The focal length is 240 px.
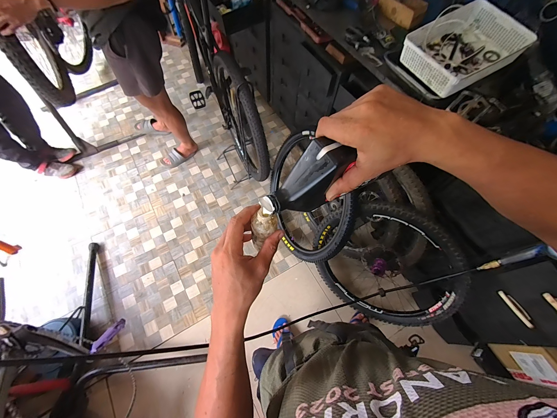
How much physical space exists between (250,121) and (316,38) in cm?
59.2

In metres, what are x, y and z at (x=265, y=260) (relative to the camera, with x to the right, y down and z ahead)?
(-0.018, 0.072, 0.336)

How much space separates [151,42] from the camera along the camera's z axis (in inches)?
40.89

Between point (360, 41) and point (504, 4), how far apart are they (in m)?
0.496

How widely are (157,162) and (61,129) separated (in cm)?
65.2

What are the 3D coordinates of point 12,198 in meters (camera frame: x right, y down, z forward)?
(-1.754, -0.069, 1.572)

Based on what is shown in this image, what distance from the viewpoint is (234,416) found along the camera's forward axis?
1.068 feet

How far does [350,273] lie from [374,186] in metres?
0.549

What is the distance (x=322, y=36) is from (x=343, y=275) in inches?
52.23

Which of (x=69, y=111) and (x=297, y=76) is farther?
(x=69, y=111)

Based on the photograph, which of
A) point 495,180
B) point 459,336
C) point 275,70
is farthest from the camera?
point 275,70

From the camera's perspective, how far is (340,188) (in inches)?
12.15

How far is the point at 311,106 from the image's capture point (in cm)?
152.7

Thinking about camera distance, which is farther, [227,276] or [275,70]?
[275,70]

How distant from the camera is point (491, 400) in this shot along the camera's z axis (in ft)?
0.639

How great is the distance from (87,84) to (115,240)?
5.319 ft

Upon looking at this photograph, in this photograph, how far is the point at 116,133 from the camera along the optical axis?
73.18 inches

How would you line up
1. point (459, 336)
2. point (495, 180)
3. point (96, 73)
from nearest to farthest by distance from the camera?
point (495, 180)
point (459, 336)
point (96, 73)

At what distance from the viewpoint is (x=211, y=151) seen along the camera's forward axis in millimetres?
1847

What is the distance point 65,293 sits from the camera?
1.364 m

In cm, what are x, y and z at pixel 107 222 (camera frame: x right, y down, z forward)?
(-110.6, 8.6, 154.5)

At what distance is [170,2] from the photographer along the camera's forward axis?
5.274 ft

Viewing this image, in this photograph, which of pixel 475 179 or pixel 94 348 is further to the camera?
pixel 94 348
